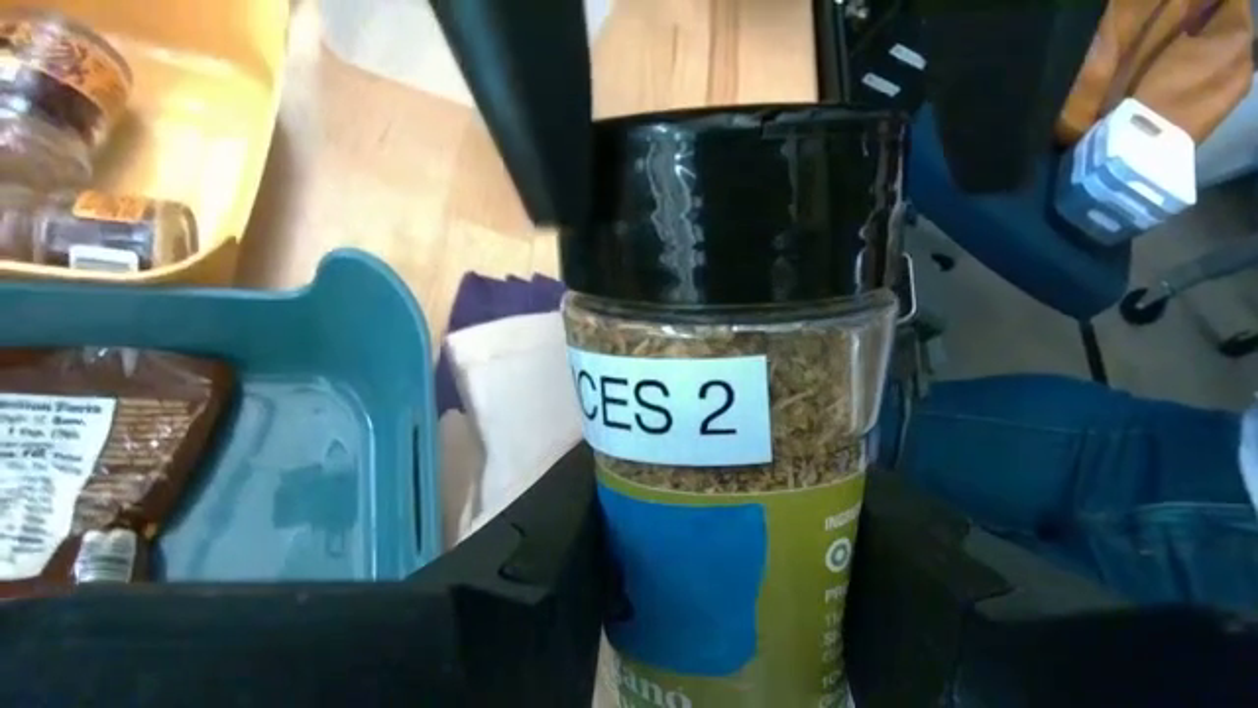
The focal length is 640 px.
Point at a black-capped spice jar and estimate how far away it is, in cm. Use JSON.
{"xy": [724, 394], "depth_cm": 7.0}
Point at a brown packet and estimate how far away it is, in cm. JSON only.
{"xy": [79, 472], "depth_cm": 20.5}
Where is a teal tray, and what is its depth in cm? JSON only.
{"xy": [374, 394], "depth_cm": 24.3}
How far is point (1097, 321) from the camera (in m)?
1.944
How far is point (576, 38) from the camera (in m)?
0.065
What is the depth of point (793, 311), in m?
0.068
